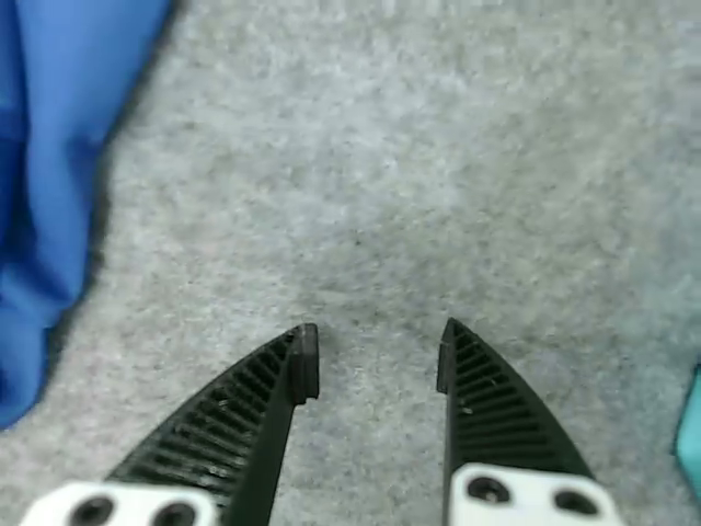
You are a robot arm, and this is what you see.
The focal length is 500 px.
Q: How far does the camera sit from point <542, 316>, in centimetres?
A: 13.2 centimetres
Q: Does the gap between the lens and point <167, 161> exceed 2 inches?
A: yes
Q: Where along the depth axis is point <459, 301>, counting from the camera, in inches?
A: 5.1 inches
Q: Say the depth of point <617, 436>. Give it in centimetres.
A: 14.1 centimetres
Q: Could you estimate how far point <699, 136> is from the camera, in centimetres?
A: 12.5 centimetres
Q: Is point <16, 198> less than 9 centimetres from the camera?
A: no
